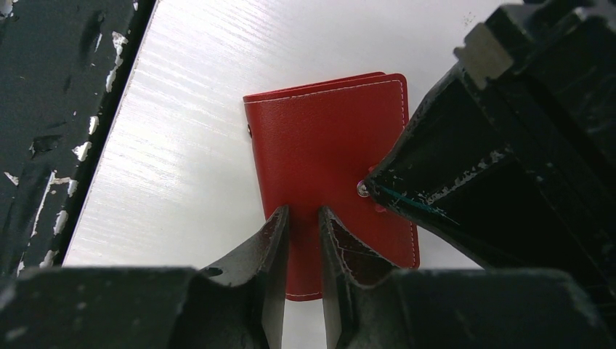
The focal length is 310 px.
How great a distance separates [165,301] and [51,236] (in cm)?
14.7

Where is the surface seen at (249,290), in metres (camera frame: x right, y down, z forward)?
(-0.009, 0.018, 0.051)

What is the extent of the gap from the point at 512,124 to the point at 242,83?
4.53 inches

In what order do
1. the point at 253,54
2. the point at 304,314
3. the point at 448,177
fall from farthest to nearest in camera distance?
the point at 304,314 > the point at 253,54 > the point at 448,177

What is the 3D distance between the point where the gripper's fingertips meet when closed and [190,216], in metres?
0.055

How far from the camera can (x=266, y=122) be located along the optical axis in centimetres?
14.0

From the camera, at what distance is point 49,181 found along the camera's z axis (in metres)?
0.135

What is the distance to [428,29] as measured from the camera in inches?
6.54

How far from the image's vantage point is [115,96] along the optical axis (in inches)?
5.33

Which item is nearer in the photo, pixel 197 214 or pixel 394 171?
pixel 394 171

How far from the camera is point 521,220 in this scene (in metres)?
0.084

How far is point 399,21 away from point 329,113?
0.066m

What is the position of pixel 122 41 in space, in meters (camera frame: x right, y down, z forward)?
(-0.078, -0.057, 0.132)

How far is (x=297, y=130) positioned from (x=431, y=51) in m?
0.090

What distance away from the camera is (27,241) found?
5.40 inches

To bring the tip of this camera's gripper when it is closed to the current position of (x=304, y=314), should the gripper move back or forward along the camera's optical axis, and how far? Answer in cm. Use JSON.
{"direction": "forward", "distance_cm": 3.2}

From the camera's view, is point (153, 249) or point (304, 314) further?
point (304, 314)

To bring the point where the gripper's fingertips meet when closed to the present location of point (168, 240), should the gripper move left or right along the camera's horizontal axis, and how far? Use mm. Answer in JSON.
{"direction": "left", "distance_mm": 66}

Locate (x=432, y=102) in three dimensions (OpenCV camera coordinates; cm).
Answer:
(3.5, -2.0, 8.6)

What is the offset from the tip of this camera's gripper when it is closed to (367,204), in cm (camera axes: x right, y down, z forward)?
(3.2, -0.2, 0.6)

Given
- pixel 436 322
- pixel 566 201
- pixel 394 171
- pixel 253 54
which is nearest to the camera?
pixel 436 322

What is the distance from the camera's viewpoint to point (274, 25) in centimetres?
14.6

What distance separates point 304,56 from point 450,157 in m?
0.089

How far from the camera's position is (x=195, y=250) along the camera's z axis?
158 mm

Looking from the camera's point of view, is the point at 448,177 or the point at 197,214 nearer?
the point at 448,177

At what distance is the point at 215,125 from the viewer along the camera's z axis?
0.487 feet

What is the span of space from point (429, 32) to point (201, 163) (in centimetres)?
13.7
